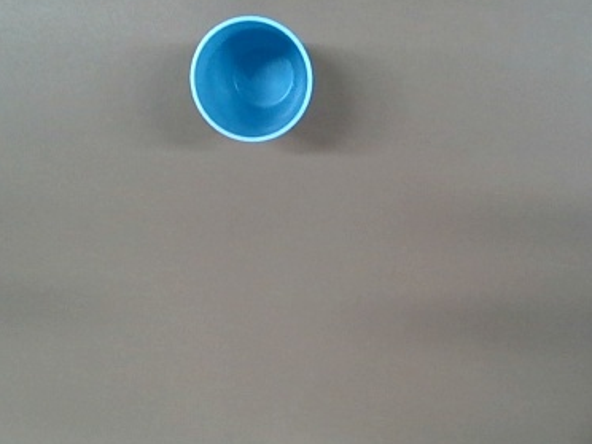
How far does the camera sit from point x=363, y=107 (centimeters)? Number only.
50.6
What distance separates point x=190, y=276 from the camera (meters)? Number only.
0.546
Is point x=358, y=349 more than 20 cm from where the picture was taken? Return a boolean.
True
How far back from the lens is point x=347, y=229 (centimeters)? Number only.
53.0
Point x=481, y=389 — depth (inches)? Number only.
22.1
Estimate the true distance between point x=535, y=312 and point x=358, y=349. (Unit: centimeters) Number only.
16.1
